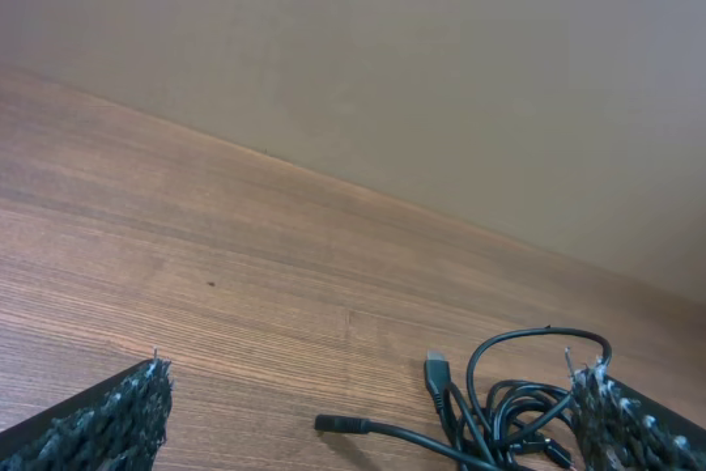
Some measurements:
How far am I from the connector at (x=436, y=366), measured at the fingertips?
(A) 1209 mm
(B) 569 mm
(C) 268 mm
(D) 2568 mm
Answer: C
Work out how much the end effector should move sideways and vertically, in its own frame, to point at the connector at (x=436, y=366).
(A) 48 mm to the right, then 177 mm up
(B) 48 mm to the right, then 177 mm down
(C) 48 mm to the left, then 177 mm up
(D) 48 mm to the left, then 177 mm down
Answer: B
